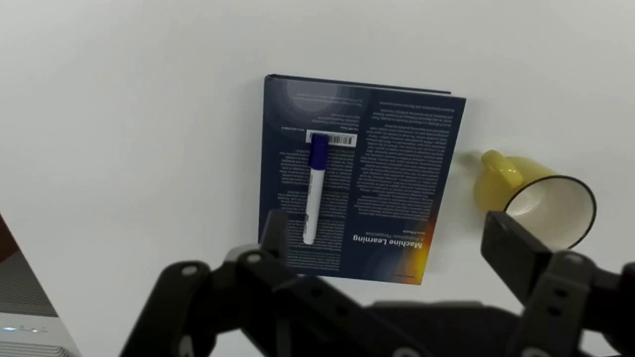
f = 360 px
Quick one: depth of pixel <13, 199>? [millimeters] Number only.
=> 476
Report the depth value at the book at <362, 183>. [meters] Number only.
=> 0.414
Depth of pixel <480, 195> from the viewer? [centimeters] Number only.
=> 43.9
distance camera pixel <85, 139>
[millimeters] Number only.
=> 443
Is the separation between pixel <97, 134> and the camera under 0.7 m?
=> Yep.
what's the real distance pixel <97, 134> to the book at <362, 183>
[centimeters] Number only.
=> 32.4
